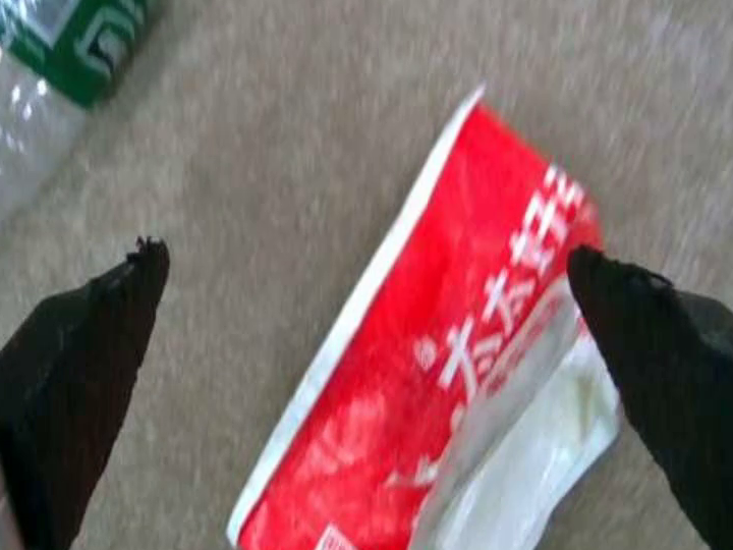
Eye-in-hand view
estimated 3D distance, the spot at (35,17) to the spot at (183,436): 13.1 centimetres
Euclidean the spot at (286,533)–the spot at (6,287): 15.1 centimetres
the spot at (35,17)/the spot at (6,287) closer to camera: The spot at (35,17)
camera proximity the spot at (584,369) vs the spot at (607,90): The spot at (584,369)
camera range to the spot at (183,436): 19.9 centimetres
